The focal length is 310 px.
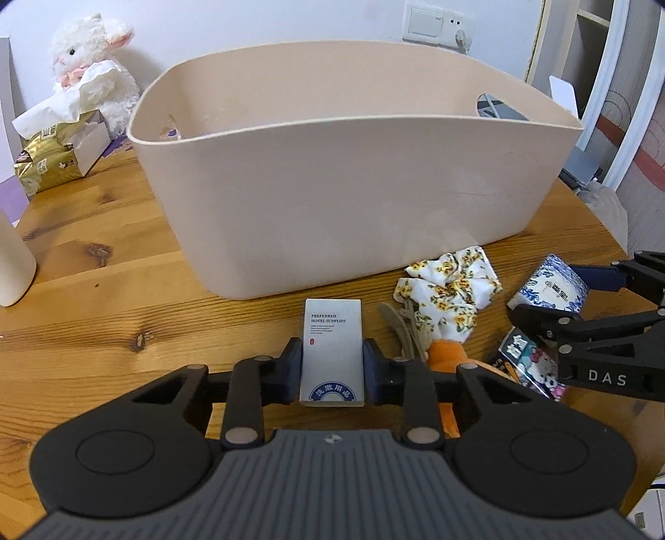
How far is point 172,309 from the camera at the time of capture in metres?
0.185

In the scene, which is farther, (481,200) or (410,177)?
(481,200)

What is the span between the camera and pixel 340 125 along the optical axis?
102mm

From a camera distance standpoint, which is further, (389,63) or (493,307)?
(389,63)

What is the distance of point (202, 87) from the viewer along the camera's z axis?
0.739 ft

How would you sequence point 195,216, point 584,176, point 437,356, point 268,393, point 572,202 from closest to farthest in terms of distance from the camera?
point 268,393, point 195,216, point 437,356, point 572,202, point 584,176

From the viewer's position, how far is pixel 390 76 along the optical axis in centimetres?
27.8

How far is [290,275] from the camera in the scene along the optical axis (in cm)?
17.2

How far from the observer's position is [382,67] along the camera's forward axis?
269mm

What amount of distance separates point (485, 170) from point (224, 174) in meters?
0.128

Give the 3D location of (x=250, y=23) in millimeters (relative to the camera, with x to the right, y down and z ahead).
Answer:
(-144, -432, 399)

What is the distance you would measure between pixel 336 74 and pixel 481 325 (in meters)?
0.260

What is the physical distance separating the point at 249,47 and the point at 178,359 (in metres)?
0.258

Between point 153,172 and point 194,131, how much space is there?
0.546 ft

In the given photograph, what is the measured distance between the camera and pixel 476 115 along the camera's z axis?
0.277 metres

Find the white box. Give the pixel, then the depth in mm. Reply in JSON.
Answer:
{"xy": [331, 352], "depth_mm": 146}

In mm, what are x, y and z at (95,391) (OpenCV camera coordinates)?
(-150, 77, 142)

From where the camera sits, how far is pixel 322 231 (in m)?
0.148
